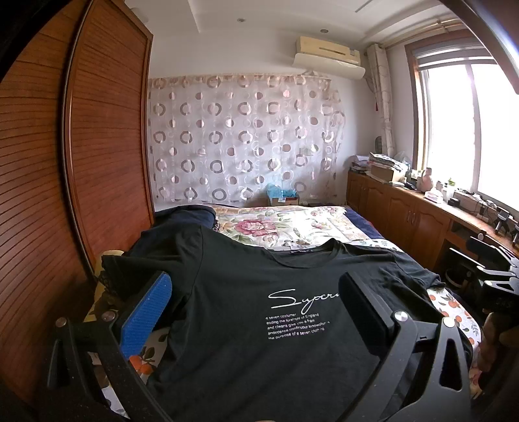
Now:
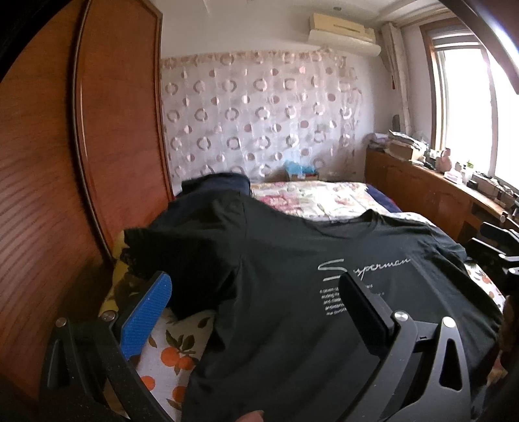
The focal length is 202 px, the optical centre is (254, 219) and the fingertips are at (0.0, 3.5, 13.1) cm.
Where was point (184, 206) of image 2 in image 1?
[154, 236]
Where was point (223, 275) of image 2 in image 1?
[177, 299]
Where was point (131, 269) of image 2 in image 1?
[107, 289]
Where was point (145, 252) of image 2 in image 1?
[118, 276]
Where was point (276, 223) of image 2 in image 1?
[234, 254]
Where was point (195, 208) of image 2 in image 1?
[162, 238]
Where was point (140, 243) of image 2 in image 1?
[114, 268]
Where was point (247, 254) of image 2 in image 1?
[200, 282]
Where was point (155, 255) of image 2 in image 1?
[125, 279]
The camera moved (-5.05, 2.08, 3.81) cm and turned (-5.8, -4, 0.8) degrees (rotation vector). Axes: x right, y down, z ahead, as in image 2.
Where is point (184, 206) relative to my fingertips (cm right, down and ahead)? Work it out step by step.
Match in image 1: (154, 236)
Lens distortion: too large to triangulate
Depth ≈ 33.4 cm
Right of the camera ≈ -12.1 cm
Down from the camera ≈ -2.3 cm
Offset = (right, down, depth) - fingertips = (-12.1, -2.3, 33.4) - (0.0, 3.5, 13.1) = (-12.1, -5.8, 20.3) cm
Would closing now pinch that exact spot? no
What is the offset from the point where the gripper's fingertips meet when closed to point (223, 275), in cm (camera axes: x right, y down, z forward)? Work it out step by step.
Match in image 1: (177, 299)
Lens distortion: too large to triangulate
Depth ≈ 22.7 cm
Right of the camera ≈ -3.6 cm
Down from the camera ≈ 6.4 cm
Offset = (right, down, depth) - fingertips = (-3.6, 6.4, 22.7) - (0.0, 3.5, 13.1) = (-3.6, 2.9, 9.6) cm
Would closing now pinch that exact spot? no
